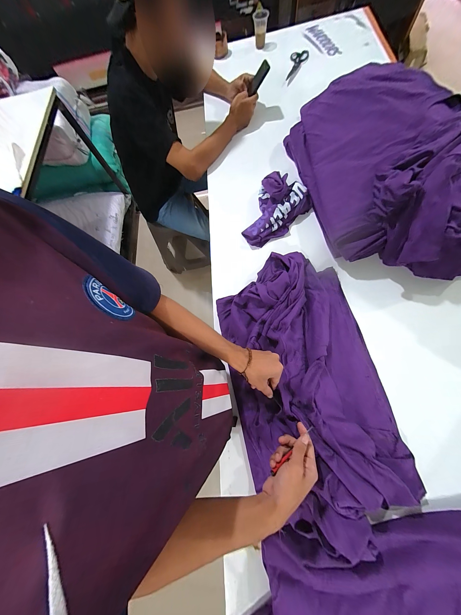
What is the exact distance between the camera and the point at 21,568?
0.370 ft

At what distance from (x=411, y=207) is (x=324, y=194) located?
8.42 inches

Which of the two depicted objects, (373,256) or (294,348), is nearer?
(294,348)

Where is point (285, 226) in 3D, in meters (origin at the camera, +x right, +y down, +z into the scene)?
(0.176, -0.257, 0.642)

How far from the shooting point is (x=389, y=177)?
46.4cm

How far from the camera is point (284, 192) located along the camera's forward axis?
59.7cm

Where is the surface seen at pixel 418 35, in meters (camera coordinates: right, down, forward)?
(1.274, -1.840, 1.384)

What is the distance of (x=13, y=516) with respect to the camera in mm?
117

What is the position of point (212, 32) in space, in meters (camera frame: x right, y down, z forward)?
(-0.102, -1.603, 1.199)

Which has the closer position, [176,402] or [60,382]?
[60,382]

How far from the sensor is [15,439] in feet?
0.415

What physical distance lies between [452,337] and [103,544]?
729mm

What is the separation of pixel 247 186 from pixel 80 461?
0.914 meters

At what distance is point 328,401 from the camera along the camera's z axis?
1.441ft

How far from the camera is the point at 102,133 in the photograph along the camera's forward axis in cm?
159.1

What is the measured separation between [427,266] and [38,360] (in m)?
0.698

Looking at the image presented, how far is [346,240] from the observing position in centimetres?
52.7

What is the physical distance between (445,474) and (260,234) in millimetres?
722

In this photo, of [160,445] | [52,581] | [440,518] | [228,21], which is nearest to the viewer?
[52,581]

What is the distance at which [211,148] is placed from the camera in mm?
722

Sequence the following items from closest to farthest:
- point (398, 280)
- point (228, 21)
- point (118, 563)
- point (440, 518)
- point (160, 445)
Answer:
point (118, 563), point (160, 445), point (440, 518), point (398, 280), point (228, 21)

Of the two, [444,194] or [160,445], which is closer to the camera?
[160,445]

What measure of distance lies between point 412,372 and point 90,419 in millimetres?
647
